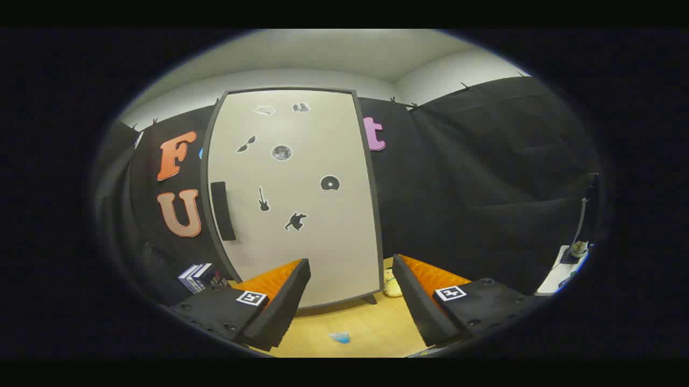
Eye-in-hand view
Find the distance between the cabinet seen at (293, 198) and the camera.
35.8 cm
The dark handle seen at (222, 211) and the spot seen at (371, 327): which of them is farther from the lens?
The spot seen at (371, 327)
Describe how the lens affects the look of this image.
The view has strong fisheye distortion, with dark, rounded edges.
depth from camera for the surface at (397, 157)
116.1 cm
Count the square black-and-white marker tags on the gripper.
There are two marker tags, one on each finger.
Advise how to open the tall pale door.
Grip the dark handle and pull gently.
